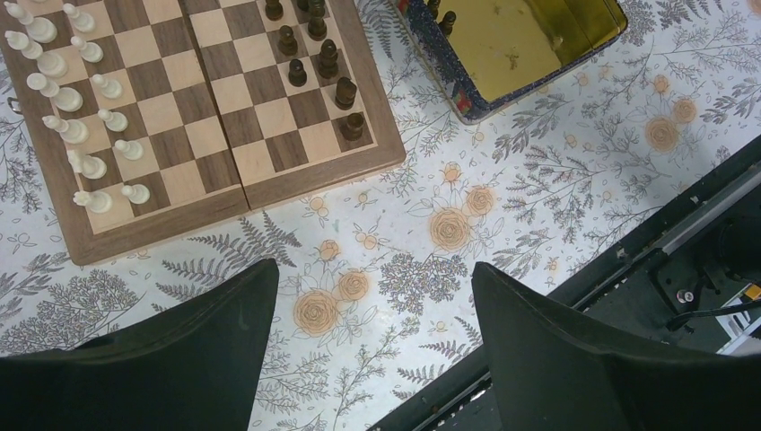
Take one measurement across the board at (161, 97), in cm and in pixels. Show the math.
Actual size ≈ 28.8 cm
Endpoints: (31, 139), (362, 33)
Size in pixels = √((362 − 31)² + (139 − 33)²) = 348 px
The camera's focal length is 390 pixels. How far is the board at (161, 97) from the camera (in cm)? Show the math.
Depth = focal length × actual size ÷ size in pixels = 390 × 28.8 ÷ 348 = 32.3 cm
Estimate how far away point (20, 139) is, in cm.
32.8
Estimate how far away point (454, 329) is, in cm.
36.4
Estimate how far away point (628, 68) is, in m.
0.414
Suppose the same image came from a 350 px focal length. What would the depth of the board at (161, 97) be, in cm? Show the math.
Depth = focal length × actual size ÷ size in pixels = 350 × 28.8 ÷ 348 = 29.0 cm
